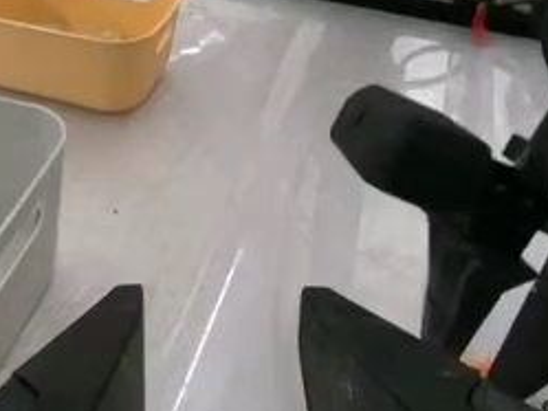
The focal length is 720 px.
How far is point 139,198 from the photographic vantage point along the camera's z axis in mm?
397

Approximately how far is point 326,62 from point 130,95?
162 millimetres

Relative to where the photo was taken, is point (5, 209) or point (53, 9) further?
point (53, 9)

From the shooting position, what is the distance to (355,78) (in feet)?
1.73

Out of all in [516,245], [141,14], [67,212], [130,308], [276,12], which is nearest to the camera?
[130,308]

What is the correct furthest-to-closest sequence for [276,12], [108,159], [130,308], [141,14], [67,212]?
1. [276,12]
2. [141,14]
3. [108,159]
4. [67,212]
5. [130,308]

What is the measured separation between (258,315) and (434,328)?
8.6 cm

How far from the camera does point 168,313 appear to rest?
341 millimetres

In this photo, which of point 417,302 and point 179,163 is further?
point 179,163

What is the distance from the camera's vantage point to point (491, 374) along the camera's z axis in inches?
12.43

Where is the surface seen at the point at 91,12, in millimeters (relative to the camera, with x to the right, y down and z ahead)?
(-133, -141, 501)

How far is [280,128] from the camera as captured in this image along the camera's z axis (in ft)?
1.53

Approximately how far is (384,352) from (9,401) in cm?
4.2

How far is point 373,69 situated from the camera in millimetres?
537

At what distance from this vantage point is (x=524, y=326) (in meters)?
0.31

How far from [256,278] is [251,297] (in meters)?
0.01

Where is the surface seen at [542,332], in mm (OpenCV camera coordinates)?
(103, 50, 300)

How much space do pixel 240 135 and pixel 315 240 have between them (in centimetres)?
9.9

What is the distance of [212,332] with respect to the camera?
13.23 inches

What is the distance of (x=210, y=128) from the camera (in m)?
0.46

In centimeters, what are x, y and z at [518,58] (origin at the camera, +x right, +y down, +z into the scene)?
(18.2, -11.3, 57.6)

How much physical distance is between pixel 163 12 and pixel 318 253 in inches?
8.11

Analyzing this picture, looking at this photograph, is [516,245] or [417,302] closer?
[516,245]
